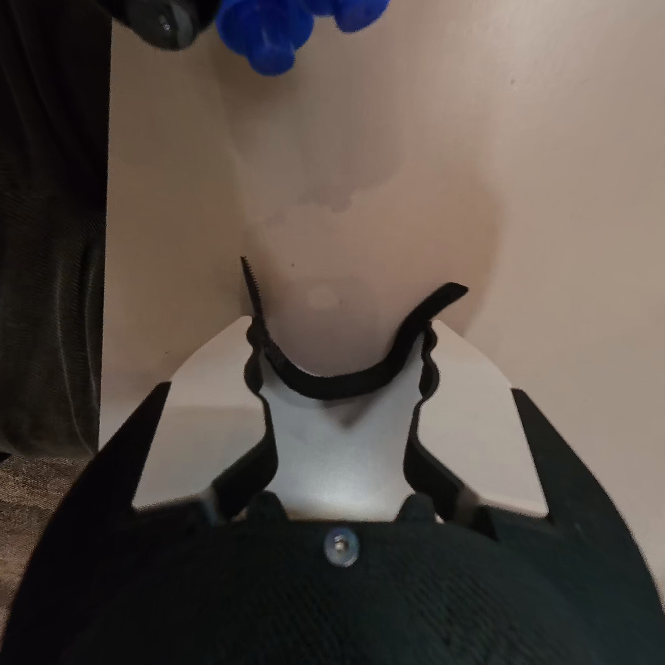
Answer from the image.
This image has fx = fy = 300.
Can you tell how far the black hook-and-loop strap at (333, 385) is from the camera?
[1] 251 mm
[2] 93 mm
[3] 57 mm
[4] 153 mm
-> [4] 153 mm
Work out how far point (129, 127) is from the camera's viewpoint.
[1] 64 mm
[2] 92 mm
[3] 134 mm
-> [3] 134 mm
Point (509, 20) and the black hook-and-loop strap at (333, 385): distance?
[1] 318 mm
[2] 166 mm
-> [2] 166 mm
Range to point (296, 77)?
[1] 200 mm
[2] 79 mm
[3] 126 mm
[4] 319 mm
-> [3] 126 mm
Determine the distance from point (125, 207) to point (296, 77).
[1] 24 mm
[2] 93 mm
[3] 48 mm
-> [2] 93 mm
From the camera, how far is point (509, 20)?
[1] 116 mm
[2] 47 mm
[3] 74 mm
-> [1] 116 mm
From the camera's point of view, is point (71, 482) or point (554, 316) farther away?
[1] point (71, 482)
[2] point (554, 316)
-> [1] point (71, 482)
